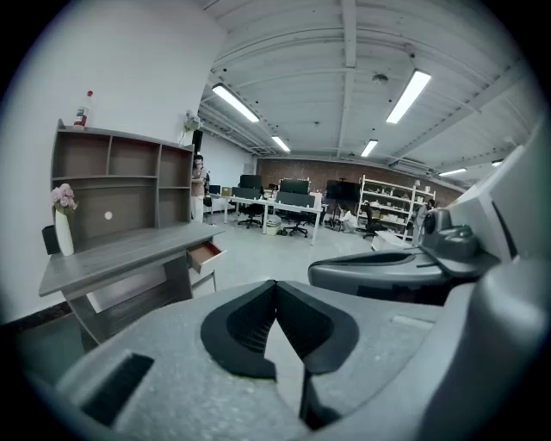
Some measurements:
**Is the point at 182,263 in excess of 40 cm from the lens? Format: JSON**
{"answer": true}

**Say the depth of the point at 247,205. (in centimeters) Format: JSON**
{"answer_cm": 374.8}

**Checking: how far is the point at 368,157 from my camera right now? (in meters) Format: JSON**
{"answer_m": 4.162}

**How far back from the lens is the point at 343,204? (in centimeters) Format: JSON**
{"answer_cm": 480.3}

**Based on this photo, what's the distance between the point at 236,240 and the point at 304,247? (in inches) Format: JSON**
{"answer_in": 54.0}

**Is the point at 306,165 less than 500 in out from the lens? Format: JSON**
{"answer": true}

